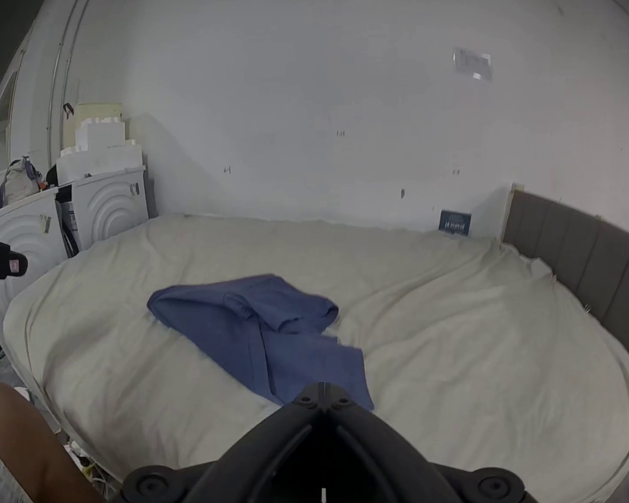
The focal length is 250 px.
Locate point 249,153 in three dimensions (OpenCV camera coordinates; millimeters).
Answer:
(-363, -550, 1295)

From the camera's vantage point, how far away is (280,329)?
0.410m

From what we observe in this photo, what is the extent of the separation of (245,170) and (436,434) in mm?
1413

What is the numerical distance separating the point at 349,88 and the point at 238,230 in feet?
2.904

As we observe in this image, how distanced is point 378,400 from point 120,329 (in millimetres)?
531

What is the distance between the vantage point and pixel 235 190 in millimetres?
1387

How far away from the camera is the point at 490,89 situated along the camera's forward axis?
901mm

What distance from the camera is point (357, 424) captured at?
6.8 centimetres

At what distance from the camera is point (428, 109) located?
1032mm

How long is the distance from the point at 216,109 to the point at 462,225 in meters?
1.524

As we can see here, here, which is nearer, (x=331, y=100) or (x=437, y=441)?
(x=437, y=441)

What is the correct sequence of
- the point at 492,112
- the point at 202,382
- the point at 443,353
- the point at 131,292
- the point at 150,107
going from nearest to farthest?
the point at 202,382 → the point at 443,353 → the point at 131,292 → the point at 492,112 → the point at 150,107

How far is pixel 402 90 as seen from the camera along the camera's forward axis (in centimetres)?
102.9

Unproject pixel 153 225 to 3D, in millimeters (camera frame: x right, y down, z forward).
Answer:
(-830, -150, 1119)

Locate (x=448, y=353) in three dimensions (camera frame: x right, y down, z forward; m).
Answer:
(0.245, 0.182, 0.382)

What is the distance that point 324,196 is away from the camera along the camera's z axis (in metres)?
1.297

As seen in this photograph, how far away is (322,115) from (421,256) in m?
0.858

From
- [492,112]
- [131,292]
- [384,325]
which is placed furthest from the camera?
[492,112]

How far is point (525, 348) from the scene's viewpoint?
35.9 cm

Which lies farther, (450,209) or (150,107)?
(150,107)

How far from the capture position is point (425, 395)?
305 millimetres

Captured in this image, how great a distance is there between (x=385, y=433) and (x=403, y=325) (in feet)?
1.442

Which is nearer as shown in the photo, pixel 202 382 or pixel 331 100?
pixel 202 382
